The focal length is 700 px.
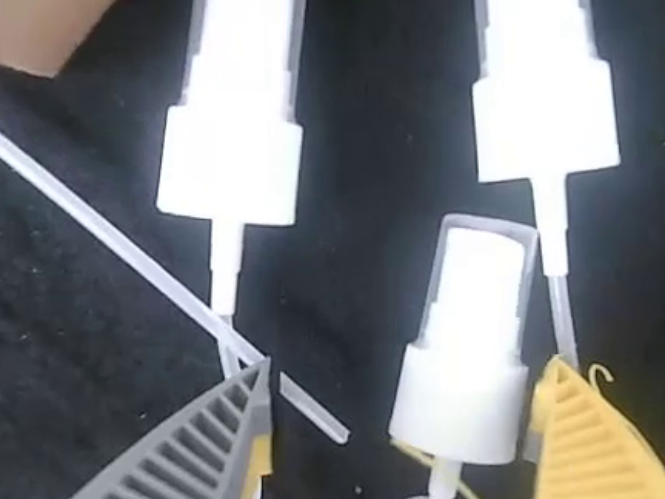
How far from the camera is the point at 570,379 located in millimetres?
114

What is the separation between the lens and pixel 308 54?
0.136 metres

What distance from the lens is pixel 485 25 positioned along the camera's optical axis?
0.411ft

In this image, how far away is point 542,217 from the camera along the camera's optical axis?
12.6 centimetres

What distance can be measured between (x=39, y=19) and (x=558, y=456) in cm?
10.4

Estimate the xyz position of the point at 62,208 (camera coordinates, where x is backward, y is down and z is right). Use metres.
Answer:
(-0.142, -0.008, -0.054)

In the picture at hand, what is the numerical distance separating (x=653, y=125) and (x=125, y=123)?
103mm

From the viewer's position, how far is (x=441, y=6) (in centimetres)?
13.5

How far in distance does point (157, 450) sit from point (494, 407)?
55 mm

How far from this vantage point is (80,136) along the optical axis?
0.141 metres

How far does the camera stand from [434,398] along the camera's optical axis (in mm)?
118

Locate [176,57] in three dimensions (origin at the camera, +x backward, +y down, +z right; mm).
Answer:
(-137, -37, -30)

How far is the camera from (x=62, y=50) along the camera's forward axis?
0.421ft

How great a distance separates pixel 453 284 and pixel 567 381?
0.98 inches

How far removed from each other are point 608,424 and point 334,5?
89 millimetres

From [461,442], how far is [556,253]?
0.040 m

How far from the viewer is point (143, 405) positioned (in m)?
0.145

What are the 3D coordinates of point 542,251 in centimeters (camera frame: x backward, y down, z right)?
(-13.1, 0.0, 4.0)
